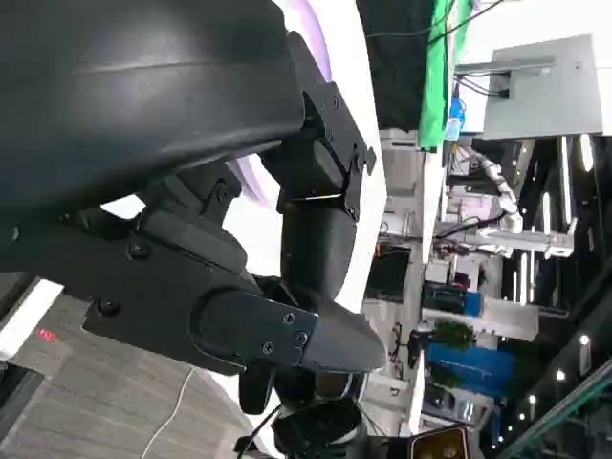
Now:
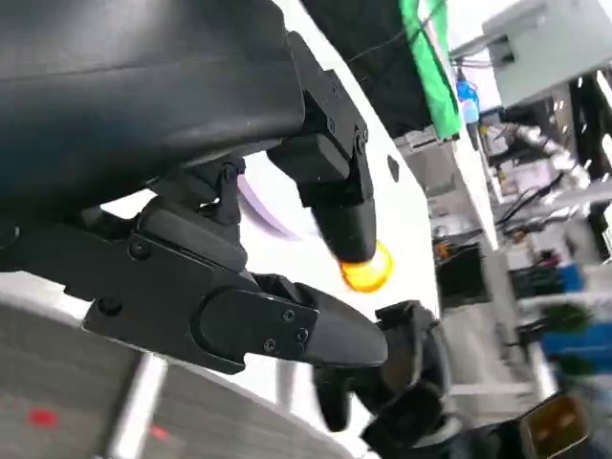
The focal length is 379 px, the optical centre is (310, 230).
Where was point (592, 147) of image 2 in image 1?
[532, 200]
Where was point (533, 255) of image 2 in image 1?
[448, 274]
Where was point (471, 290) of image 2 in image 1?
[389, 288]
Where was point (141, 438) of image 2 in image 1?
[25, 336]
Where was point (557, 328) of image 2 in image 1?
[443, 342]
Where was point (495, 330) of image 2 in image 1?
[393, 328]
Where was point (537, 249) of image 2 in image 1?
[454, 269]
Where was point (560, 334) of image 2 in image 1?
[445, 348]
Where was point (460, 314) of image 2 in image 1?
[371, 306]
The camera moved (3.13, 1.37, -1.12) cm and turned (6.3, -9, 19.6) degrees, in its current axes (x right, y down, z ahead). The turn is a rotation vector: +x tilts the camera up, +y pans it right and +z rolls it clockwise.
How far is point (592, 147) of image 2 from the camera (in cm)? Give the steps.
Match in image 1: (532, 200)
Lens distortion: small
Without the rotation = (532, 200) rotated by (-6.3, 9, -19.6) degrees = (597, 150)
Parallax in x = 597 - 592 = 5 px, too small to triangulate
Depth by eye ≈ 376.9 cm
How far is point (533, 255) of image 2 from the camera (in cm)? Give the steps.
Match in image 1: (448, 274)
Lens distortion: small
Without the rotation = (448, 274) rotated by (-6.3, 9, -19.6) degrees = (536, 257)
Parallax in x = 536 - 533 = 3 px, too small to triangulate
Depth by eye ≈ 458.9 cm
